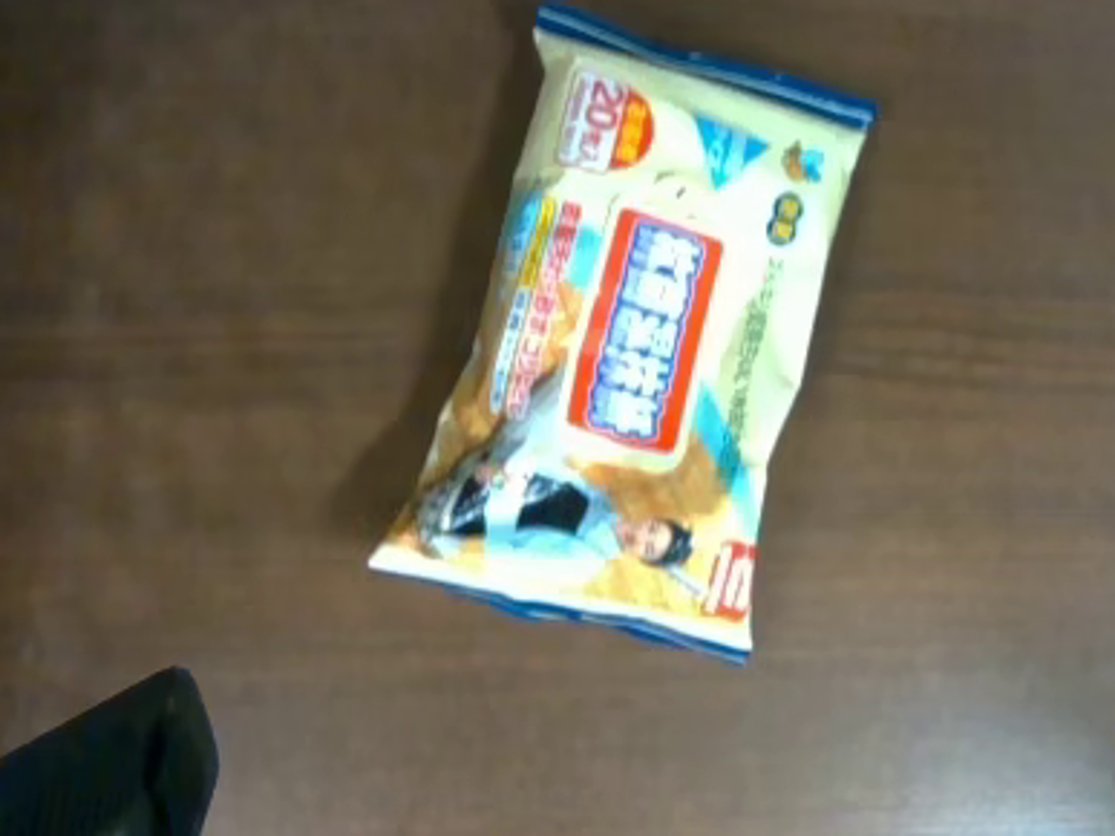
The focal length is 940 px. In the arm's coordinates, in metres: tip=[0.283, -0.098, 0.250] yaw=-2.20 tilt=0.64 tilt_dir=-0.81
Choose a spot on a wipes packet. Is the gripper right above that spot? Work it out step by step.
Wipes packet: pixel (580, 514)
Where the gripper would land: (586, 599)
Error right in the image ≈ -0.003 m
Error up in the image ≈ 0.029 m
Image right, in the arm's axes = (cos(yaw), sin(yaw)) = (cos(-2.20), sin(-2.20)) = (-0.589, -0.808)
Image up, in the arm's axes = (-sin(yaw), cos(yaw)) = (0.808, -0.589)
Move = error right * image right + error up * image up = -0.003 * (-0.589, -0.808) + 0.029 * (0.808, -0.589) = (0.025, -0.015) m
Target = tip + move = (0.283, -0.098) + (0.025, -0.015) = (0.308, -0.113) m
Distance to move = sqrt(0.025^2 + (-0.015)^2) = 0.029 m
Lined up (within 0.02 m)? 0.029 >= 0.02, so no
